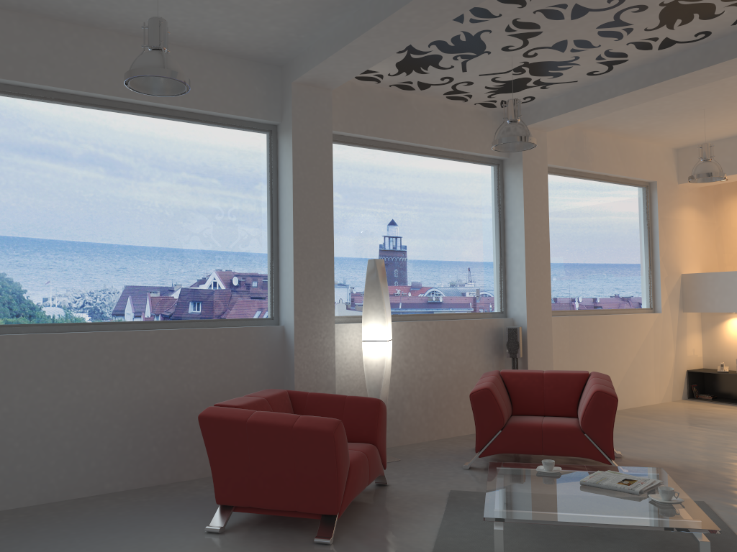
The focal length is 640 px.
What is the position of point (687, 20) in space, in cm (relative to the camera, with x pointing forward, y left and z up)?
(486, -243, 195)

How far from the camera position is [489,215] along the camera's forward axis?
716cm

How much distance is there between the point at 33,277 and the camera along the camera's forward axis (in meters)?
4.66

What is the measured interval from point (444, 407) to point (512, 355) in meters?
0.94

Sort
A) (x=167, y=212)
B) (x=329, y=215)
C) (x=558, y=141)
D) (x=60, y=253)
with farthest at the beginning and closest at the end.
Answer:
1. (x=558, y=141)
2. (x=329, y=215)
3. (x=167, y=212)
4. (x=60, y=253)

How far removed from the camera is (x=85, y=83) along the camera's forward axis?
479cm

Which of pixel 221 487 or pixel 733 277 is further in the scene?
pixel 733 277

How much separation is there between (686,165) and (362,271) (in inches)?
214

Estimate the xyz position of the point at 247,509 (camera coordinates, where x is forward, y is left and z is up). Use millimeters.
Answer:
(3950, 751, -1446)

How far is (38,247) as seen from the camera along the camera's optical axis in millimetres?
4680

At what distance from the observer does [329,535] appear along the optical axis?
3689mm

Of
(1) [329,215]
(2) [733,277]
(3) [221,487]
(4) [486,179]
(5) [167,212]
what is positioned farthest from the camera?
(2) [733,277]

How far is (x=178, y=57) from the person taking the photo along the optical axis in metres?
5.18

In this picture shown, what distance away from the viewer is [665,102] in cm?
686

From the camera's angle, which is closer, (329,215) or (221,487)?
(221,487)

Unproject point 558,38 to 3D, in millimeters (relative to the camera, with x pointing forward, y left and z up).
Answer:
(5155, -1532, 1921)

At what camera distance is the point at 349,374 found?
5919 millimetres

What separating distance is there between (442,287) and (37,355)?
12.7 feet

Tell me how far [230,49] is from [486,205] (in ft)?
10.7

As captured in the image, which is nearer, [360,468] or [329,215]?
[360,468]

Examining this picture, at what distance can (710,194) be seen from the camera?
9412 millimetres

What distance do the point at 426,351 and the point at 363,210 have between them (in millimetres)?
1552

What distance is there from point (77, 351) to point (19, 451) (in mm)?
767
